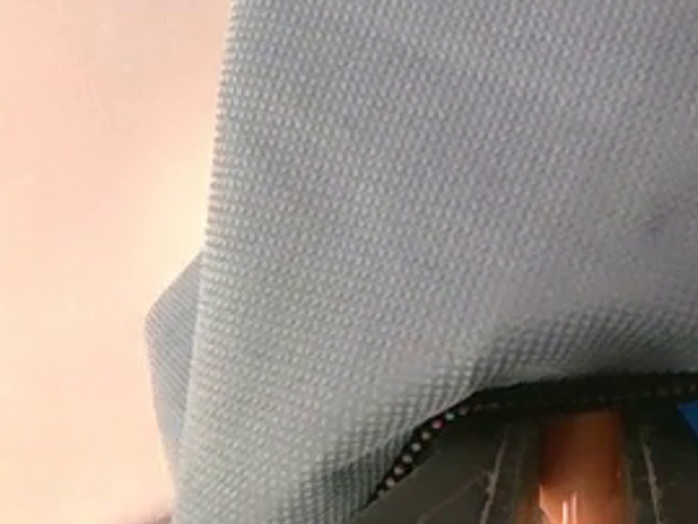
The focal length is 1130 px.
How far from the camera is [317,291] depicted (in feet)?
0.426

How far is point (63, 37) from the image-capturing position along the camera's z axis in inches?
19.33

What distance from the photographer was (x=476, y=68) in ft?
0.418

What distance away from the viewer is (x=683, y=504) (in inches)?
3.67

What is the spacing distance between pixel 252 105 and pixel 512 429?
1.95 inches

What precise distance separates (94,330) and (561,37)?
0.511 metres

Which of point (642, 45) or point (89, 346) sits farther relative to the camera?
point (89, 346)

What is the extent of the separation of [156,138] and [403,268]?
43.2cm

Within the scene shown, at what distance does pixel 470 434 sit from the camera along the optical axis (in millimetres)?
117

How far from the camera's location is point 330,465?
127 millimetres

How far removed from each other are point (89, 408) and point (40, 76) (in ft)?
0.707

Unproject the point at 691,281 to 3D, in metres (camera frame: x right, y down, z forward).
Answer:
(0.035, 0.002, 0.112)

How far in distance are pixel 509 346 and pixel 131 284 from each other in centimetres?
49.5

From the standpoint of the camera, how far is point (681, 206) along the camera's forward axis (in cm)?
11.3

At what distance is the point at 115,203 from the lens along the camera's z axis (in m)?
0.559

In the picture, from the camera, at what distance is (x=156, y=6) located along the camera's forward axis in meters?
0.499

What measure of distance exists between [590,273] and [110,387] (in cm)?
55.2

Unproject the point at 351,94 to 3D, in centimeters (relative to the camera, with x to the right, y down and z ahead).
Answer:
(0.1, -1.9, 13.3)

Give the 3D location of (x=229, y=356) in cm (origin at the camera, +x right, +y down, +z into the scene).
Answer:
(-1.3, 1.1, 13.4)
